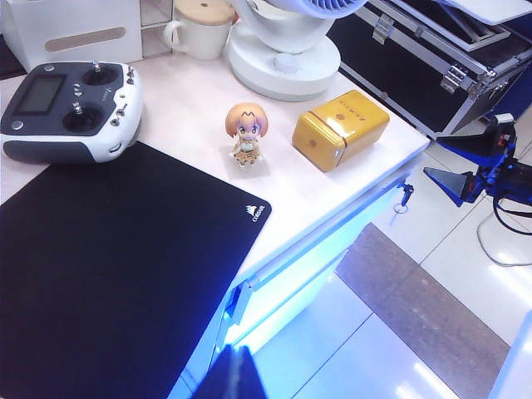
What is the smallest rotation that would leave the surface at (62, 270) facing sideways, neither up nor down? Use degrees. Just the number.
89
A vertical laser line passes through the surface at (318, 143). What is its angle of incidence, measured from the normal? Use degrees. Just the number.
89
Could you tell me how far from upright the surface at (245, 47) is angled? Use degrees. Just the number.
77
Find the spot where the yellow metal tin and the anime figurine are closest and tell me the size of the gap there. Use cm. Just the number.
8
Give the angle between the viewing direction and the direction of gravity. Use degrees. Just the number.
40
